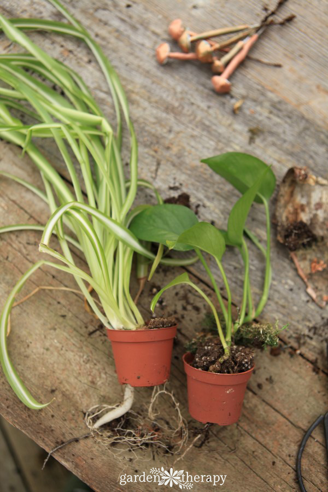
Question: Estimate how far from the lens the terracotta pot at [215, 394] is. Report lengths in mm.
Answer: 459 millimeters

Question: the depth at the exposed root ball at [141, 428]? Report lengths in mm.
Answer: 491 millimeters

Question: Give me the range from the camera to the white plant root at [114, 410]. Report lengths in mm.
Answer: 490 millimeters

